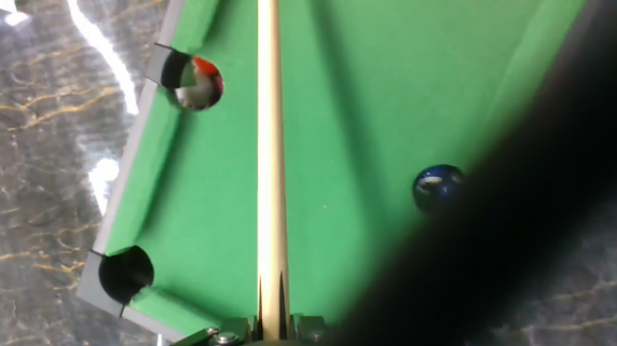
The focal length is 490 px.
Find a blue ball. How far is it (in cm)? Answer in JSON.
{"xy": [437, 182], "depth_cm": 30.6}
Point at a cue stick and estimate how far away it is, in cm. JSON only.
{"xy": [272, 230], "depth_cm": 17.5}
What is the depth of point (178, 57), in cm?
31.6
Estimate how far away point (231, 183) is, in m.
0.334
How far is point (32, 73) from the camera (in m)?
0.408
